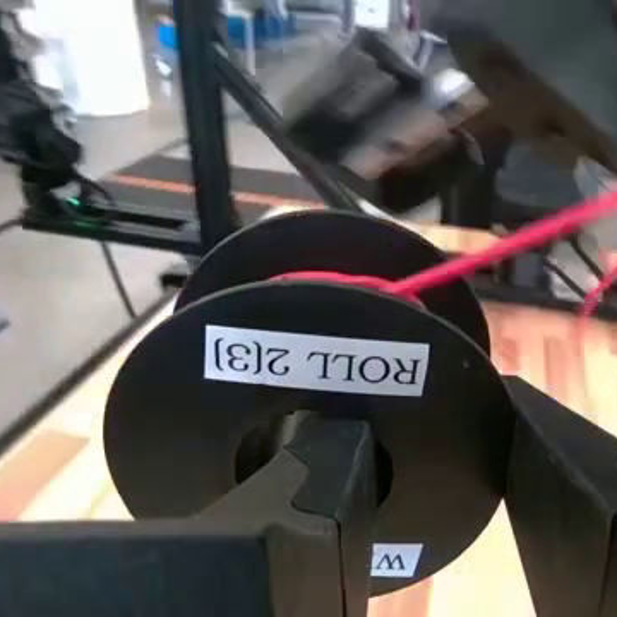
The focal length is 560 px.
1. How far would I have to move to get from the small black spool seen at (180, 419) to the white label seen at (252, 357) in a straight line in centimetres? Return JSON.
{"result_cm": 1.7}
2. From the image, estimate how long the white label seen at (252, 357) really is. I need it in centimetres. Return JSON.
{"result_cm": 3.4}
